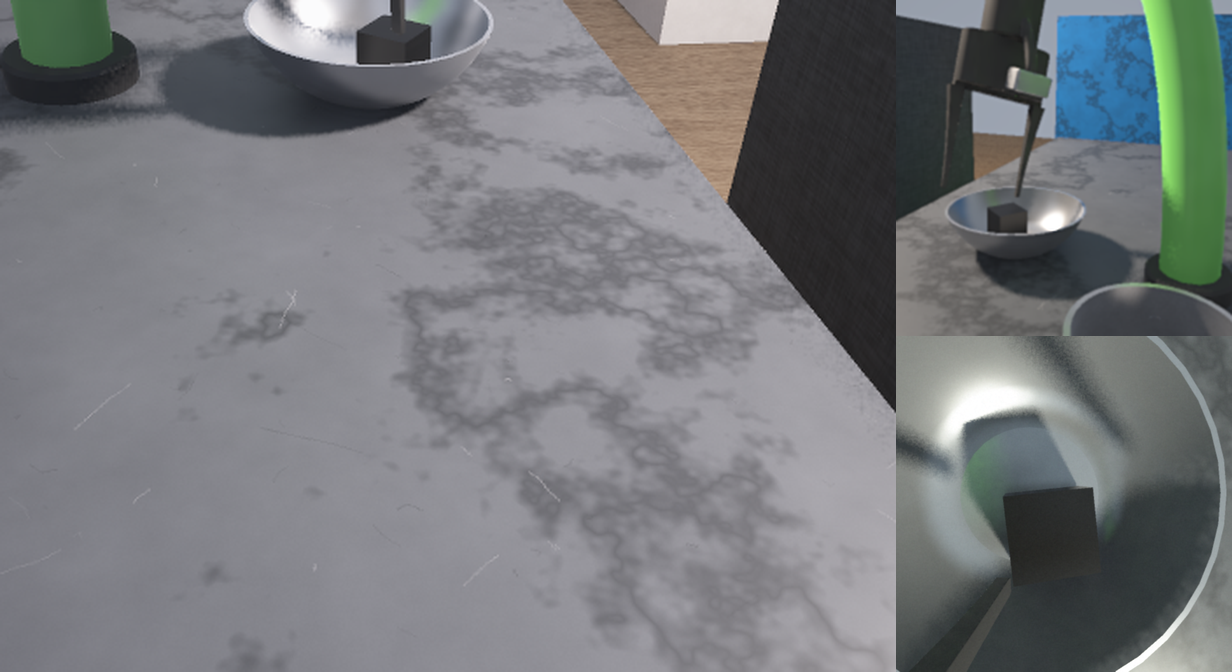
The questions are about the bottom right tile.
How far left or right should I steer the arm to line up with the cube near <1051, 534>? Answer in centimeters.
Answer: Left 3.1 centimeters.
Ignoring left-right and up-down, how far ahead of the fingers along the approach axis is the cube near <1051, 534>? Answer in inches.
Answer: 0.6 inches.
